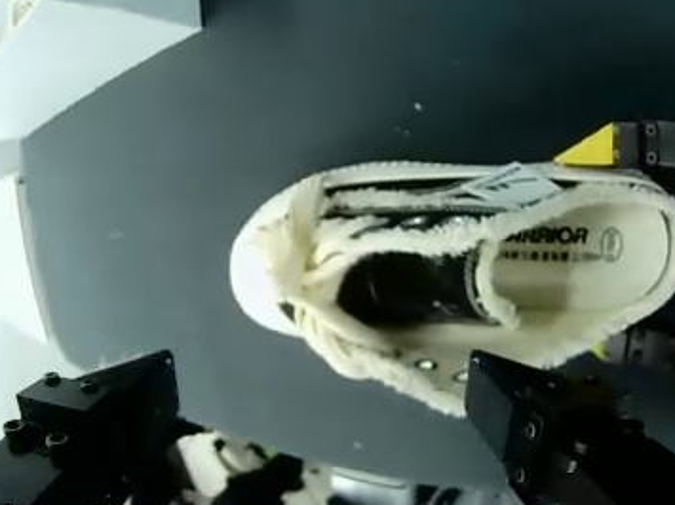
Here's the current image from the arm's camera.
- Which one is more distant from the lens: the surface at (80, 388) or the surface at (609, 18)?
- the surface at (609, 18)
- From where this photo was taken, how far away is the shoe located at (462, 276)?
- 153 mm
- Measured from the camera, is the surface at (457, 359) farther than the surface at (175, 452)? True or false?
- false
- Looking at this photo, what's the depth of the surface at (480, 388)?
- 97 mm
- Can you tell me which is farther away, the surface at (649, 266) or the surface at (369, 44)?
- the surface at (369, 44)
